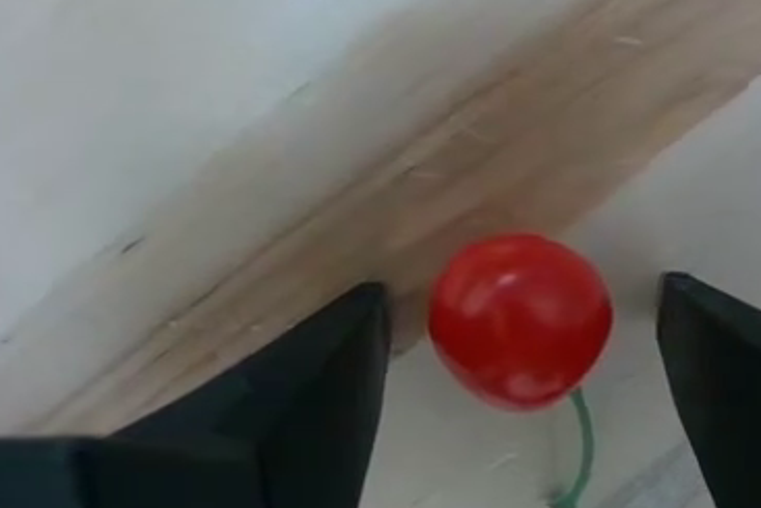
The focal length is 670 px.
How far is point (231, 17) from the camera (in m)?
0.098
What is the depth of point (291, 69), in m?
0.100
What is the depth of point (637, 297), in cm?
10.9
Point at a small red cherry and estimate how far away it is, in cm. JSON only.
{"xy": [517, 318], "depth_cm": 9.3}
